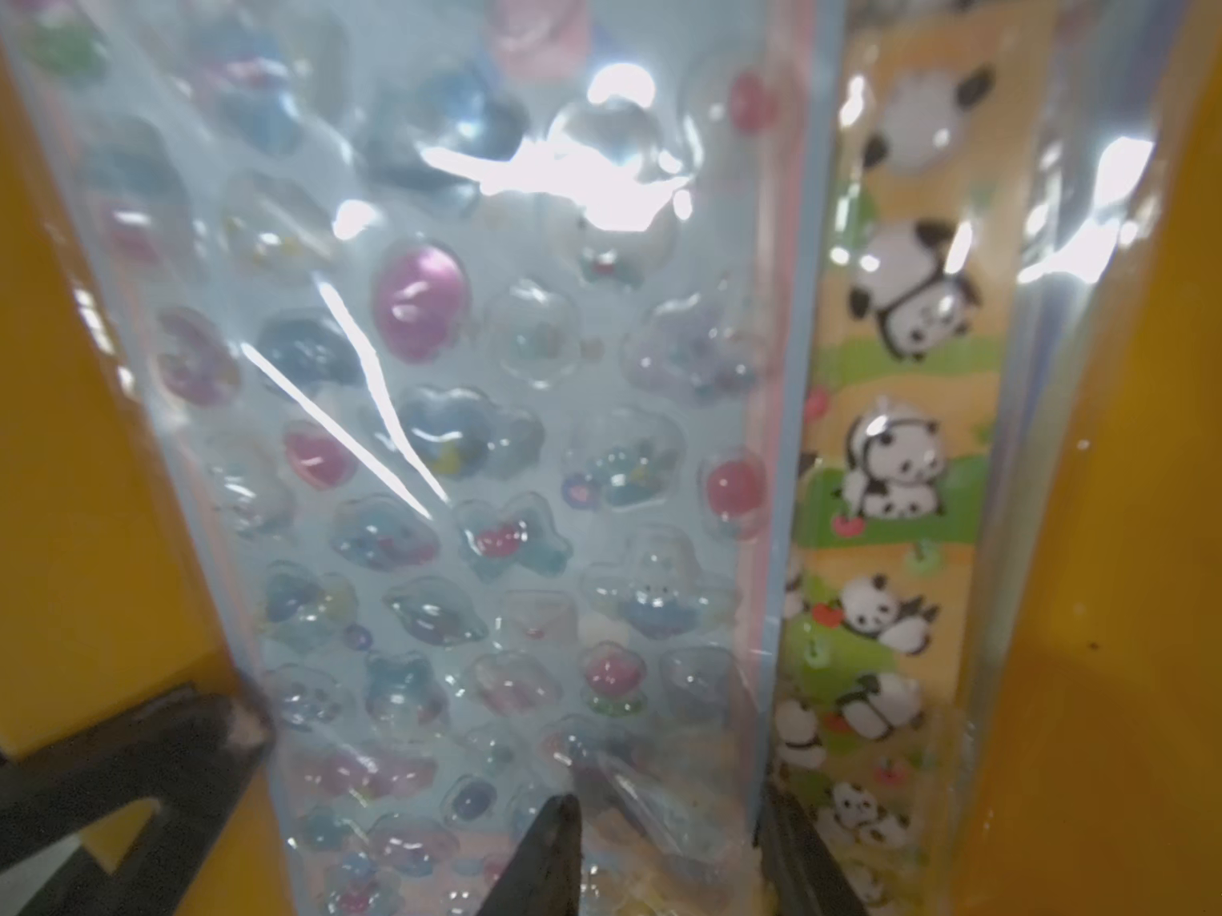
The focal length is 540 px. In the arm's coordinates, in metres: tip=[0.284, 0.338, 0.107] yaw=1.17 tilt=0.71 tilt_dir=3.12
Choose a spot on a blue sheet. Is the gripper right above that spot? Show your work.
Blue sheet: at (502, 466)
Going straight down, the gripper lands at: (689, 791)
Offset right in the image ~ -0.016 m
Offset up in the image ~ 0.052 m
Image right, in the arm's axes = (cos(yaw), sin(yaw)) = (cos(1.17), sin(1.17)) = (0.390, 0.921)
Image up, in the arm's axes = (-sin(yaw), cos(yaw)) = (-0.921, 0.390)
Move = offset right * image right + offset up * image up = -0.016 * (0.390, 0.921) + 0.052 * (-0.921, 0.390) = (-0.054, 0.006) m
New position = tip + move = (0.284, 0.338) + (-0.054, 0.006) = (0.230, 0.344) m
Distance to move = sqrt((-0.054)**2 + 0.006**2) = 0.054 m
Lined up (within 0.02 m)? 0.054 >= 0.02, so no
